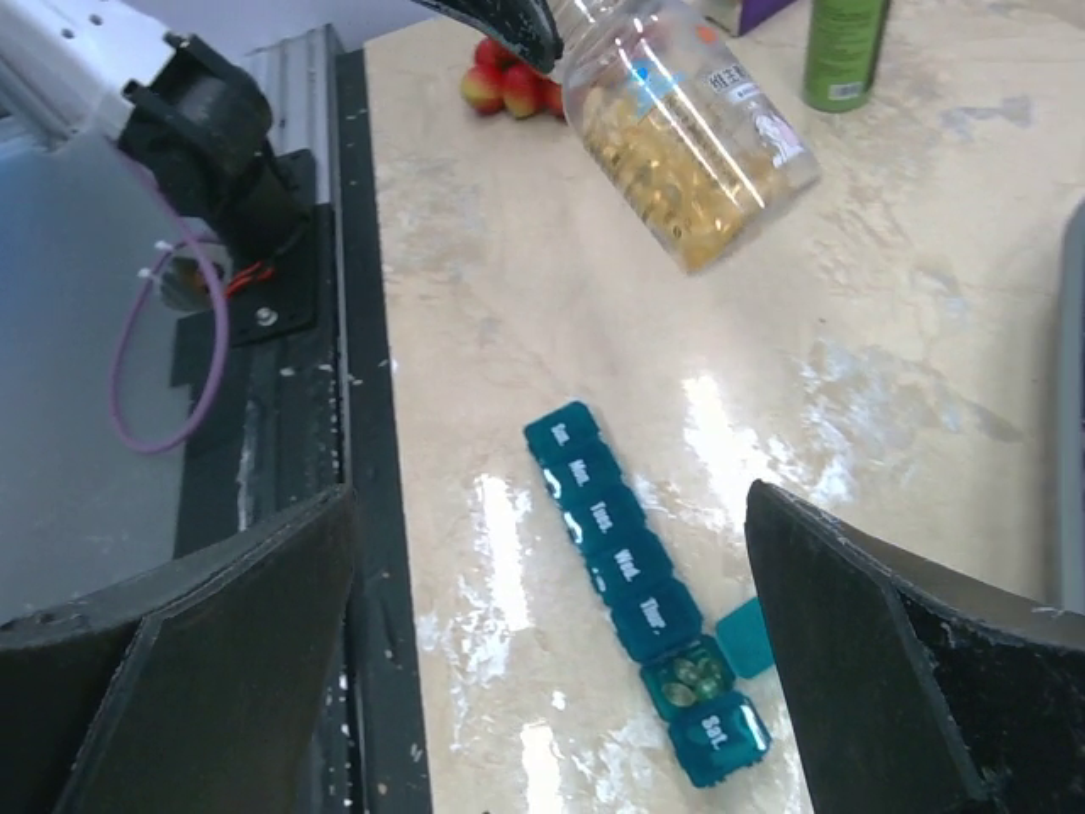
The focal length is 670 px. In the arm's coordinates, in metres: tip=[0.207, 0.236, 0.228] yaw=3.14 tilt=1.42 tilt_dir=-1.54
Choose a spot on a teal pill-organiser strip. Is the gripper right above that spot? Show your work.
Teal pill-organiser strip: pixel (717, 733)
Spot straight below the gripper: (641, 663)
Gap right in the image ≈ 0.032 m
Gap up in the image ≈ -0.031 m
Image right, in the arm's axes = (cos(yaw), sin(yaw)) = (cos(3.14), sin(3.14)) = (-1.000, 0.002)
Image up, in the arm's axes = (-sin(yaw), cos(yaw)) = (-0.002, -1.000)
Move = gap right × image right + gap up × image up = 0.032 × (-1.000, 0.002) + (-0.031) × (-0.002, -1.000) = (-0.032, 0.031) m
Goal = tip + move = (0.207, 0.236) + (-0.032, 0.031) = (0.175, 0.267) m
Distance to move = √((-0.032)² + 0.031²) = 0.045 m
Lined up (within 0.02 m)? 0.045 ≥ 0.02, so no
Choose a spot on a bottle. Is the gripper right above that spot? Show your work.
Bottle: pixel (665, 109)
Spot straight below the gripper: (641, 663)
Gap right in the image ≈ 0.036 m
Gap up in the image ≈ 0.111 m
Image right, in the arm's axes = (cos(yaw), sin(yaw)) = (cos(3.14), sin(3.14)) = (-1.000, 0.002)
Image up, in the arm's axes = (-sin(yaw), cos(yaw)) = (-0.002, -1.000)
Move = gap right × image right + gap up × image up = 0.036 × (-1.000, 0.002) + 0.111 × (-0.002, -1.000) = (-0.036, -0.111) m
Goal = tip + move = (0.207, 0.236) + (-0.036, -0.111) = (0.171, 0.125) m
Distance to move = √((-0.036)² + (-0.111)²) = 0.117 m
Lined up (within 0.02 m)? 0.117 ≥ 0.02, so no
